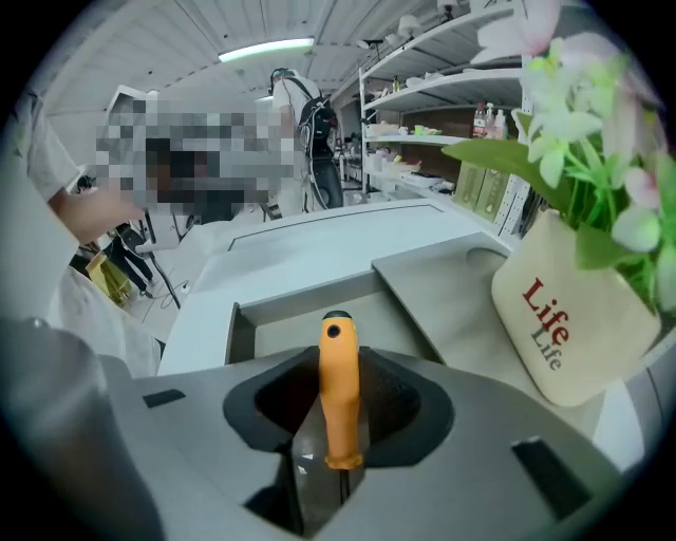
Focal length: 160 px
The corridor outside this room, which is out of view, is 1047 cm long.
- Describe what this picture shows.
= A wide-angle view from a gripper shows an orange-handled tool in front of a white surface with a recessed grey compartment, a pot of artificial-looking flowers on the right, and people and shelves in the background.
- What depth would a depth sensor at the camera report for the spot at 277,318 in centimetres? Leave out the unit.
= 15.1
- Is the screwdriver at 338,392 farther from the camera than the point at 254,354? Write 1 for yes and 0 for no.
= 0
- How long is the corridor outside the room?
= 1047 cm
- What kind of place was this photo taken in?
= It looks like an indoor workshop or storage room with white metal shelves and a white table.
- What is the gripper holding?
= An orange-handled tool, probably a screwdriver
